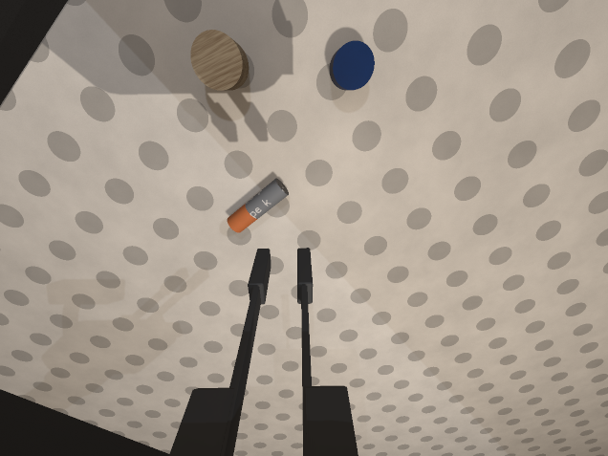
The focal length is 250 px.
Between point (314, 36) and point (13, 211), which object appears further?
point (13, 211)

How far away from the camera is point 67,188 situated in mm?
259

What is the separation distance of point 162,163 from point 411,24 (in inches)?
10.01

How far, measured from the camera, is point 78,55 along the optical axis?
0.21m

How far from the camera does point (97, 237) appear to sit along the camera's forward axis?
0.29 m

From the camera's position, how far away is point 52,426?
5.331ft

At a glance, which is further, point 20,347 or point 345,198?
point 20,347

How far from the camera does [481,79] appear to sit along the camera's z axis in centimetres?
22.5

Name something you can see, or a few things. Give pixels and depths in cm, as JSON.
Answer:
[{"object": "cylinder", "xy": [352, 66], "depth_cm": 19.7}, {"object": "battery", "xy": [257, 206], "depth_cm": 25.3}]

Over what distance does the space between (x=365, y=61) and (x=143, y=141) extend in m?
0.21

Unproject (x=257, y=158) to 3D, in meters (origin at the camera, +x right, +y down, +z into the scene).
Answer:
(-0.046, -0.069, 0.251)

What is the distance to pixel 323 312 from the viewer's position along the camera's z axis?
1.175ft

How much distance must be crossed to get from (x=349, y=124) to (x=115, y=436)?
2.52 meters

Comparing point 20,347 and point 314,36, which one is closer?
point 314,36

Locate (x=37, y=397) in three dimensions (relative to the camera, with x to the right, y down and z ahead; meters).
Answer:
(-0.465, 0.296, 0.434)

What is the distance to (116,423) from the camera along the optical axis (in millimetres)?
485

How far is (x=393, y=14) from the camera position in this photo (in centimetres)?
20.1

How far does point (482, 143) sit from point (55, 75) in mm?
394
